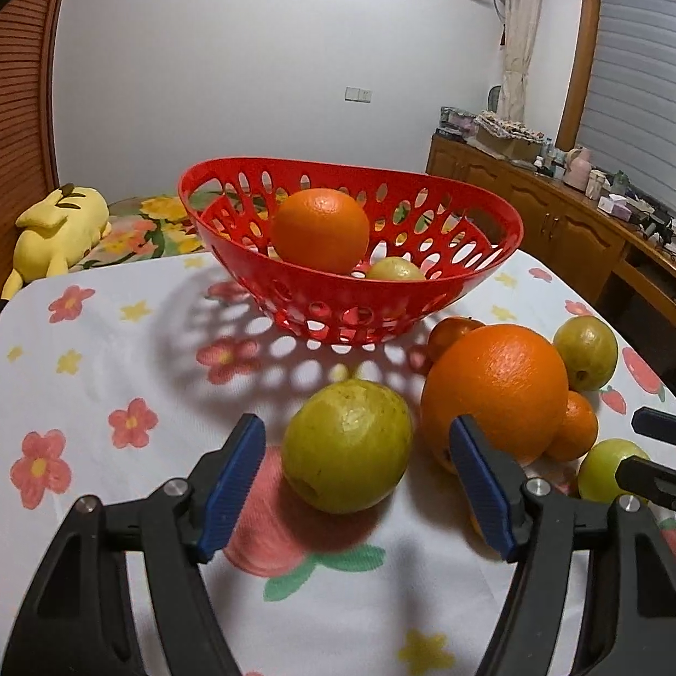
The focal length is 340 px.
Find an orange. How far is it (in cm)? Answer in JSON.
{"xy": [318, 229], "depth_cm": 24.8}
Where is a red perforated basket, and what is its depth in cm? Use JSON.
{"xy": [433, 221], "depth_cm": 30.4}
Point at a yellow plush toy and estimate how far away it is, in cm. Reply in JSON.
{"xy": [81, 229], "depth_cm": 65.1}
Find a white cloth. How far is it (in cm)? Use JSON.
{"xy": [130, 332], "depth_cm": 21.6}
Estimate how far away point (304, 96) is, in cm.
162.6
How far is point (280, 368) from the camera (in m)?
0.216
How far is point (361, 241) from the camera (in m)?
0.272
